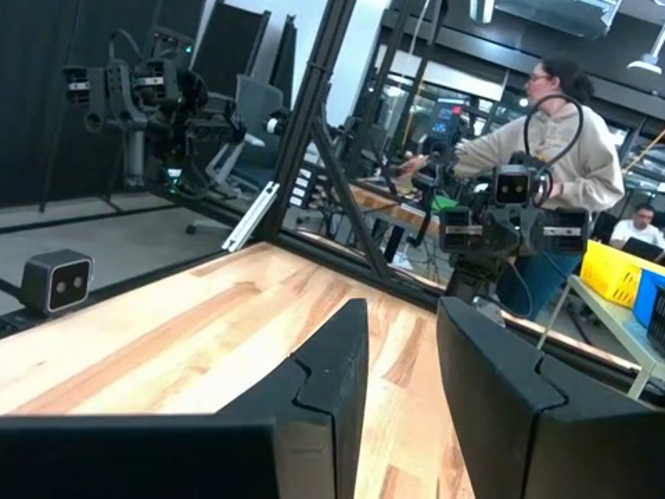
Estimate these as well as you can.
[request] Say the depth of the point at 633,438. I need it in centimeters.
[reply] 4.1 centimeters
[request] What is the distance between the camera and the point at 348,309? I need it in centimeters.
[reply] 10.1 centimeters
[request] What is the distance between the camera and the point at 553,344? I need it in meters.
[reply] 0.767 meters
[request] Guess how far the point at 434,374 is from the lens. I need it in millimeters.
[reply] 546 millimeters
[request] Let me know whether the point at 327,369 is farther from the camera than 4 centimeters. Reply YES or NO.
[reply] YES
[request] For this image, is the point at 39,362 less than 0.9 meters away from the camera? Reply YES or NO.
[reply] YES
